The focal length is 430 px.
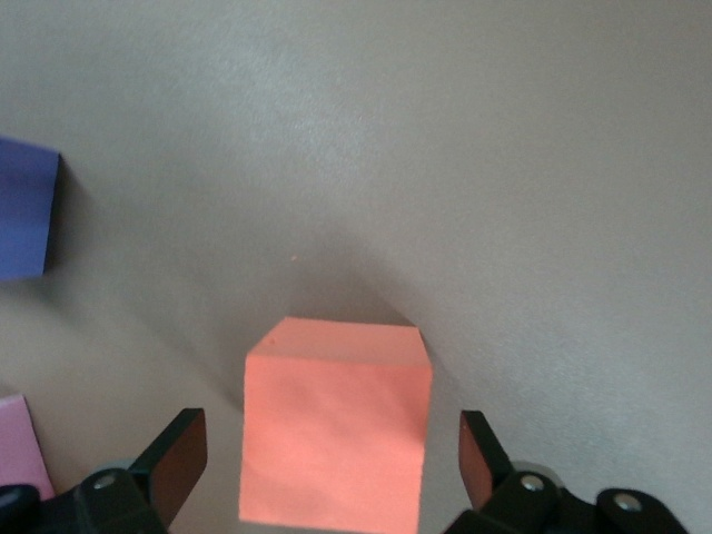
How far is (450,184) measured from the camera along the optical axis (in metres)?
0.192

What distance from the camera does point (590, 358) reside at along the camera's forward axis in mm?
196

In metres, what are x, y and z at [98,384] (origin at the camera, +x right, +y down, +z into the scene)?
(-0.127, 0.055, 0.208)

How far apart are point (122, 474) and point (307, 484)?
0.205 ft

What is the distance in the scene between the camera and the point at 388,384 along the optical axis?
0.476 feet

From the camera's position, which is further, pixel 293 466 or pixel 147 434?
pixel 147 434

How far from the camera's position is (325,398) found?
146 mm

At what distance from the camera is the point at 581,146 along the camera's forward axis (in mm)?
188

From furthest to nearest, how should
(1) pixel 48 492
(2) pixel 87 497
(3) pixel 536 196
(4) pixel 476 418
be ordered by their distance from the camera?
(1) pixel 48 492 → (3) pixel 536 196 → (4) pixel 476 418 → (2) pixel 87 497

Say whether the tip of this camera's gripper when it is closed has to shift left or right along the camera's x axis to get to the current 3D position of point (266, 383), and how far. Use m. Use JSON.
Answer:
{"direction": "left", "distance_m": 0.021}

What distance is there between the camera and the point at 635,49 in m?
0.184

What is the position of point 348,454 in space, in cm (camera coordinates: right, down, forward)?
(-0.4, 6.2, 14.7)

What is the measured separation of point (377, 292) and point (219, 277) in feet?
0.243

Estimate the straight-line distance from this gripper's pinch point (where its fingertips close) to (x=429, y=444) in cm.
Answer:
6.2

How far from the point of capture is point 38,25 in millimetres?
194

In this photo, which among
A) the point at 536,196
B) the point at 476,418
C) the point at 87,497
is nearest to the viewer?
the point at 87,497

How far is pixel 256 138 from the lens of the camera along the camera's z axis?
0.195m

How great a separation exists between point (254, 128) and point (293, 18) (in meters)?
0.051

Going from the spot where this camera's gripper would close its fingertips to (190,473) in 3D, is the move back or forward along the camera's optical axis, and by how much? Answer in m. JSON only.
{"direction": "back", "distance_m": 0.023}

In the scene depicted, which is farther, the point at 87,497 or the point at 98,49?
the point at 98,49

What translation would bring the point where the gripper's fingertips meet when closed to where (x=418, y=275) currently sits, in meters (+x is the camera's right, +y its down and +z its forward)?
(0.037, -0.061, 0.032)

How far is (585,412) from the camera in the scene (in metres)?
0.198

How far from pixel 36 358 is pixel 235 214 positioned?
0.122 metres

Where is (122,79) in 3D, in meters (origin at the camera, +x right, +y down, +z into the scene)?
(-0.108, -0.088, 0.195)

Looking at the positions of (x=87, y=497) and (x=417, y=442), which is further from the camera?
(x=417, y=442)

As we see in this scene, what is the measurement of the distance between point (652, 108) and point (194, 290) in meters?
0.221

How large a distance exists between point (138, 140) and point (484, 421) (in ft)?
0.619
